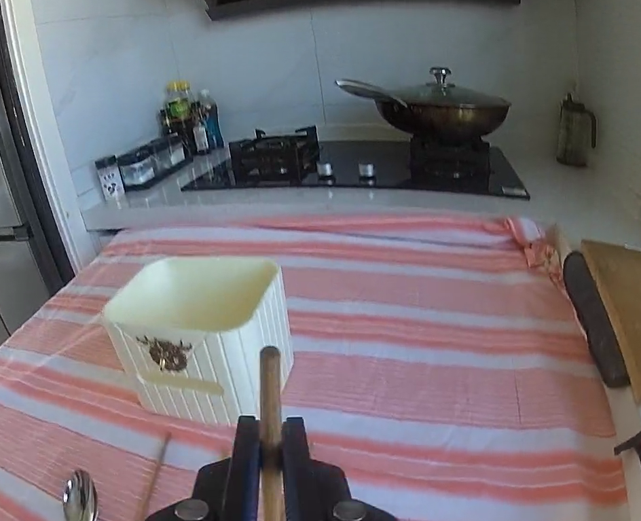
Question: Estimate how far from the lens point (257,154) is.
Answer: approximately 998 millimetres

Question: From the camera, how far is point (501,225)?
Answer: approximately 652 millimetres

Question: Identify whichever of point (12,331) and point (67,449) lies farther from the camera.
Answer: point (12,331)

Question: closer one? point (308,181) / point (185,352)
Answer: point (185,352)

